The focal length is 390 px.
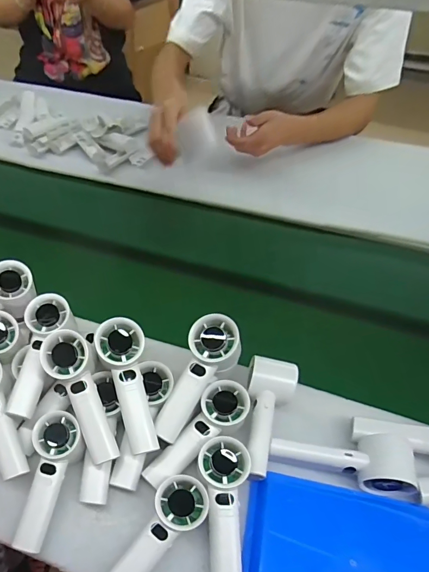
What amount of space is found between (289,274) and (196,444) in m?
0.522

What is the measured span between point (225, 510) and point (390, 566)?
19.1cm

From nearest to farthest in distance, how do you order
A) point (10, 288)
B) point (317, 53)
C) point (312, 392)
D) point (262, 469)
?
1. point (262, 469)
2. point (10, 288)
3. point (312, 392)
4. point (317, 53)

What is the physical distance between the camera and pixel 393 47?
39.71 inches

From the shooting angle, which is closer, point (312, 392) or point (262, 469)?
point (262, 469)

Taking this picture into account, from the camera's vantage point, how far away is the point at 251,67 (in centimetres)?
110.7

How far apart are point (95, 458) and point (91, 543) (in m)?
0.100

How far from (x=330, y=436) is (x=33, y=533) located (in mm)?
386

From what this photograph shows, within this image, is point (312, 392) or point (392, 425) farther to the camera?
point (312, 392)

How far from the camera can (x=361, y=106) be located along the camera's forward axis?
3.266ft

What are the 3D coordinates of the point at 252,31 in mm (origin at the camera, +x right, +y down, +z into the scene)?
(62, -516, 1050)

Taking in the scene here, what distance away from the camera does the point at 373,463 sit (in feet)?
1.551

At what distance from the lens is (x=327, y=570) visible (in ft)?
1.326

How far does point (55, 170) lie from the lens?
0.886 metres

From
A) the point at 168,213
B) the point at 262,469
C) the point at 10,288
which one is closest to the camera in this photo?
the point at 262,469

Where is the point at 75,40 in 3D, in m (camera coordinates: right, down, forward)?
(-0.449, -0.729, 1.397)

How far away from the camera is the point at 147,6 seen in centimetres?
138.0

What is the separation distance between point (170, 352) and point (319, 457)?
250mm

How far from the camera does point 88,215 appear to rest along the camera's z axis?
0.916 m

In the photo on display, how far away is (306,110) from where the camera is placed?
1.166m

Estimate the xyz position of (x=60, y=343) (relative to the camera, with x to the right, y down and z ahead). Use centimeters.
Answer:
(-17.9, 6.6, 43.4)

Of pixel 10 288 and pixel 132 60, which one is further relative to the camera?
pixel 132 60

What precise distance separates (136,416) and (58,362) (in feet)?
0.366
